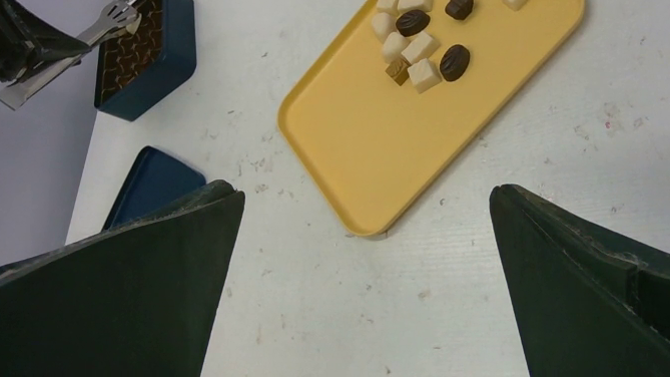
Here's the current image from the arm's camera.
### How should the gripper move sideways to get away from the cream cube at (424, 45): to the left or to the right?
Left

### Moving forward 0.1 m, would the gripper's fingertips go farther than the yellow tray at (377, 136)?
No

### which way does the cream cube at (424, 45) move in the image to get to the yellow tray at (377, 136), up or down?
Down

